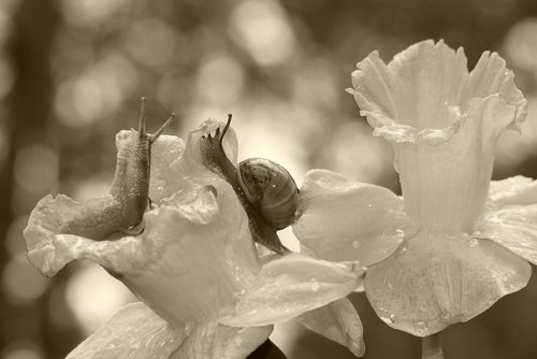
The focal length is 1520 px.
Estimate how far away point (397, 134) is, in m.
0.326
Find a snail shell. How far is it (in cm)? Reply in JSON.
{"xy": [270, 190], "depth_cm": 30.6}
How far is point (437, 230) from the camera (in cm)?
33.3
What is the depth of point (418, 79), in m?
0.358
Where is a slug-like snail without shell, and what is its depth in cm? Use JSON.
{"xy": [120, 190], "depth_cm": 30.5}
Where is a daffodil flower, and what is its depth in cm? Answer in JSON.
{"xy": [439, 191], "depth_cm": 33.2}
